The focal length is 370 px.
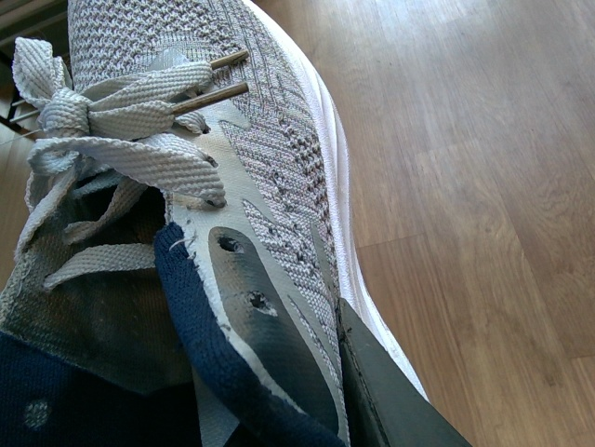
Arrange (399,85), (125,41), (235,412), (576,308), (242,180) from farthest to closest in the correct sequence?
(399,85) → (576,308) → (125,41) → (242,180) → (235,412)

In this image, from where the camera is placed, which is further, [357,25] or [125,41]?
[357,25]

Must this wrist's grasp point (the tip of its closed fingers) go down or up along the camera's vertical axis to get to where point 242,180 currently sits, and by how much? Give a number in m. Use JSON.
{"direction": "up", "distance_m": 0.034}

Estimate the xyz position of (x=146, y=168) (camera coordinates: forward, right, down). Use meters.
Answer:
(0.077, -0.031, -0.012)

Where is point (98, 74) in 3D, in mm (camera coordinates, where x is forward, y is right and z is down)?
(126, -69, -53)

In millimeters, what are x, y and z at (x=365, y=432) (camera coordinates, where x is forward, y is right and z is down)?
(66, 12, 36)

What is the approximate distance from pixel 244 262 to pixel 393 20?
0.779m

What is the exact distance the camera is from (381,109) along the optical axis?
64.4cm

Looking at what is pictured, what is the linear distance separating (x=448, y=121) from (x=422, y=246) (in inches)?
8.63

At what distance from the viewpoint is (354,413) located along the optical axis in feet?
0.230

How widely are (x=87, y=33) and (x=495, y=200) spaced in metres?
0.542

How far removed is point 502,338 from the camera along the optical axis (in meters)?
0.472

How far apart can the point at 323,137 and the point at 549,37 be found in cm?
67.5

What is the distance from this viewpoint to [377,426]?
0.200 ft

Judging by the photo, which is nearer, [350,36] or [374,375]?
[374,375]

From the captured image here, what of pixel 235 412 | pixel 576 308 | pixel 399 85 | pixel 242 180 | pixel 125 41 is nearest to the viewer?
pixel 235 412

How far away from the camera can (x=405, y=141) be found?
61.2cm

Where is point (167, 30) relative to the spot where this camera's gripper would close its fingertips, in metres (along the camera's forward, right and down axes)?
(0.030, -0.054, -0.093)

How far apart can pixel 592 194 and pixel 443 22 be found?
0.401 m

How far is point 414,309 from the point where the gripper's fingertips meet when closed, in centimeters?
45.3

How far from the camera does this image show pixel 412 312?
0.516 meters

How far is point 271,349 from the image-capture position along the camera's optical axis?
65 mm

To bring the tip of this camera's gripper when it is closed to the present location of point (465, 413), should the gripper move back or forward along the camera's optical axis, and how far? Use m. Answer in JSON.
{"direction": "forward", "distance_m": 0.356}

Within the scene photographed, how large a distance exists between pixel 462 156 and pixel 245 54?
52.9 centimetres

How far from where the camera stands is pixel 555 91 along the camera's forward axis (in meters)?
0.563

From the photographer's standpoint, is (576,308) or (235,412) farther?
(576,308)

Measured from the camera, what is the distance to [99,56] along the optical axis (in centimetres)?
12.9
